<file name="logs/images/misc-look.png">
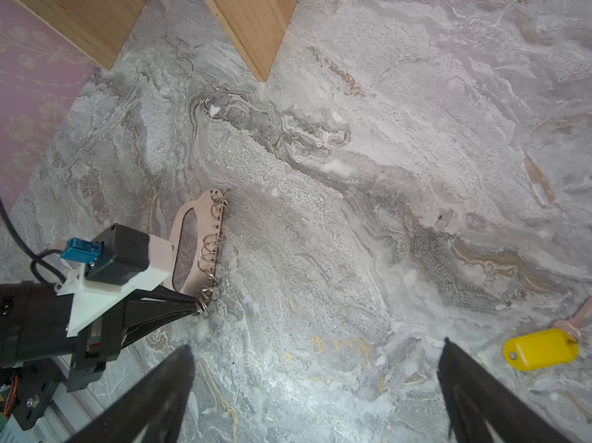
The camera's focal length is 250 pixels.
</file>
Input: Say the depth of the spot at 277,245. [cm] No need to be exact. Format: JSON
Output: {"answer_cm": 29}
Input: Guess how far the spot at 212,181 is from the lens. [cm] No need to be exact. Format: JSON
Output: {"answer_cm": 35}
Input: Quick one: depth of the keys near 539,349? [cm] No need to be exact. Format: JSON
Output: {"answer_cm": 18}
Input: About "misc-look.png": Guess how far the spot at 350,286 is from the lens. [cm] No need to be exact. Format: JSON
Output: {"answer_cm": 25}
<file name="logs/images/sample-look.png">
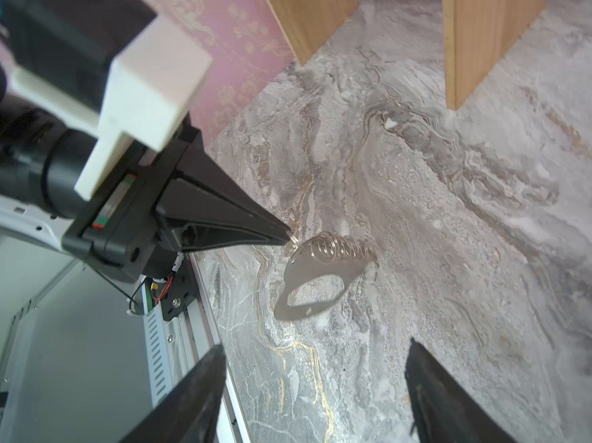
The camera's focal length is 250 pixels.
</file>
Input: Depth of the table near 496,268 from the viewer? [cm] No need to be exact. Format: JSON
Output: {"answer_cm": 23}
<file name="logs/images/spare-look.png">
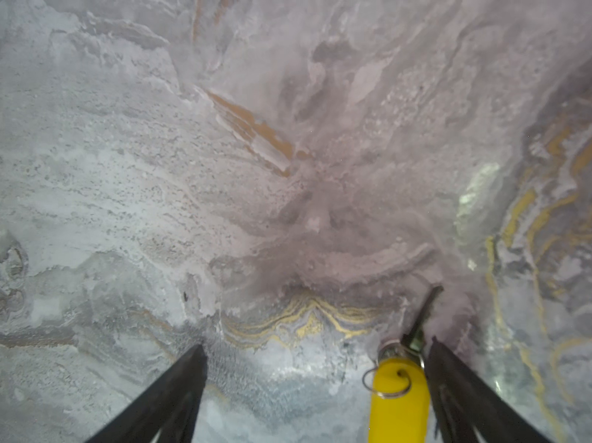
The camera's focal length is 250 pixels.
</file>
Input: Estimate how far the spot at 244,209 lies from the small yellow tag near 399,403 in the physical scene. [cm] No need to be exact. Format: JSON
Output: {"answer_cm": 10}
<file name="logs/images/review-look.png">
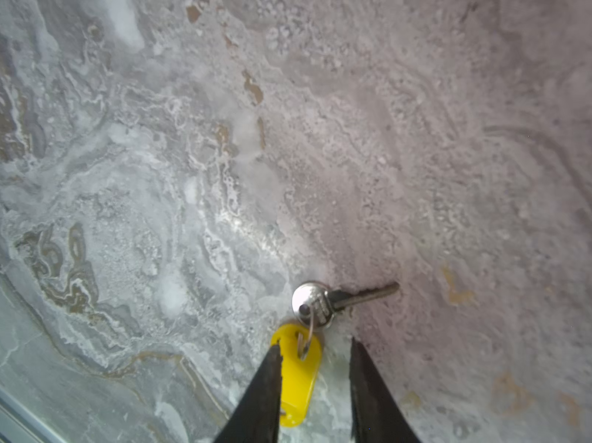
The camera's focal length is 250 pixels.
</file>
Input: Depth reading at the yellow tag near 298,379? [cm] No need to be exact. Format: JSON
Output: {"answer_cm": 10}
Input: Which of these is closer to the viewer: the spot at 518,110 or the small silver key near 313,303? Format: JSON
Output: {"answer": "spot at 518,110"}
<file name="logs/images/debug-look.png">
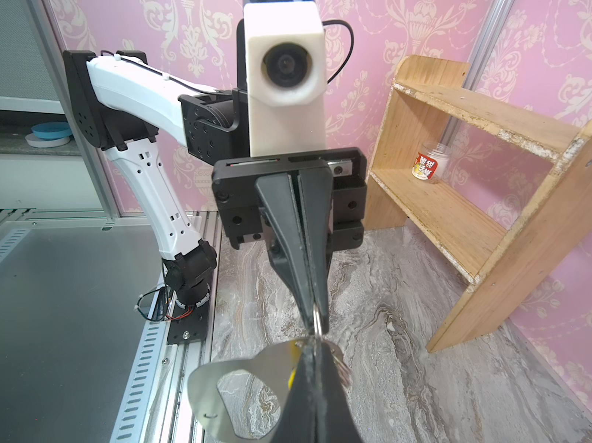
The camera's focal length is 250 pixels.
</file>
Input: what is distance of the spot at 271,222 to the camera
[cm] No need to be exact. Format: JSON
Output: {"answer_cm": 13}
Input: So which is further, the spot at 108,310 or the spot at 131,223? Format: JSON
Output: {"answer": "spot at 131,223"}
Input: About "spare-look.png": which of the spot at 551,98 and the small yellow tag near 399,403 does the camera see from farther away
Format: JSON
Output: {"answer": "small yellow tag near 399,403"}
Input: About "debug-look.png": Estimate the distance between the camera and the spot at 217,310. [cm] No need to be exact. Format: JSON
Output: {"answer_cm": 57}
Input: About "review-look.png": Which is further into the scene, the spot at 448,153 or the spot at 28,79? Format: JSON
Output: {"answer": "spot at 28,79"}
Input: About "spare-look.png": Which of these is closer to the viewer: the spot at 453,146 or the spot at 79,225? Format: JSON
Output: {"answer": "spot at 453,146"}
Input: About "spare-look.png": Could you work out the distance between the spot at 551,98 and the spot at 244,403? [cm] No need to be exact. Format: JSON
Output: {"answer_cm": 17}
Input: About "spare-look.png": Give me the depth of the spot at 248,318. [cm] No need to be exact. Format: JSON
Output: {"answer_cm": 12}
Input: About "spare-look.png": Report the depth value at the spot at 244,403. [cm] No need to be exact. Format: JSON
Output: {"answer_cm": 13}
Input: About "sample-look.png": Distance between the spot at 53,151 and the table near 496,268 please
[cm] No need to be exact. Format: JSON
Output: {"answer_cm": 35}
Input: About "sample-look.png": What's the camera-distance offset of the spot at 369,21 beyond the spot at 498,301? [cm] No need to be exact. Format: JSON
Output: {"answer_cm": 31}
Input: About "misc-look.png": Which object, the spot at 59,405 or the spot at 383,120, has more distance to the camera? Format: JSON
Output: {"answer": "spot at 59,405"}
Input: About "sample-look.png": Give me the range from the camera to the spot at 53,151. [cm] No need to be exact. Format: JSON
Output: {"answer_cm": 14}
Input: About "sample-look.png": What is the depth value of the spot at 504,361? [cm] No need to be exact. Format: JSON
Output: {"answer_cm": 20}
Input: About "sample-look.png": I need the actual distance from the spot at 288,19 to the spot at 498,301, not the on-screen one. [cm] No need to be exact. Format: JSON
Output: {"answer_cm": 59}
